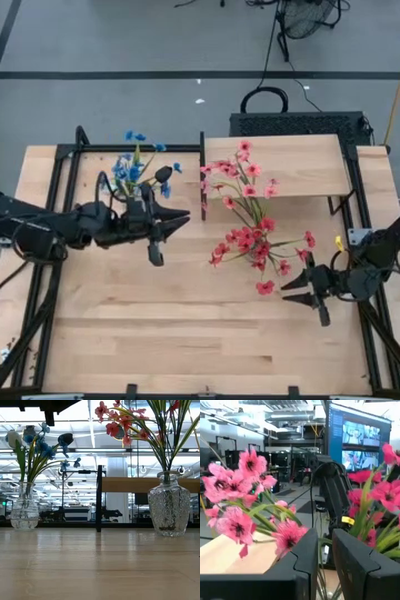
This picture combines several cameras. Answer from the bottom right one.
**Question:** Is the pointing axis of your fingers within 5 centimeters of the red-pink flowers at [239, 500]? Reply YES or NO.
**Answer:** NO.

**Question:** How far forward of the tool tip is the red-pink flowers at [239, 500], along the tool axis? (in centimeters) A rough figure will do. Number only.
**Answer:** 9

